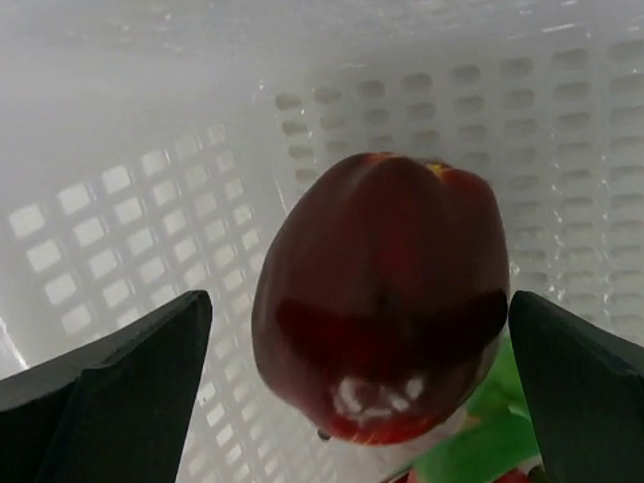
The width across the dark red fruit at (381, 310) works out to 2.8 in.
The dark red fruit at (381, 310) has a depth from the camera of 5.2 in.
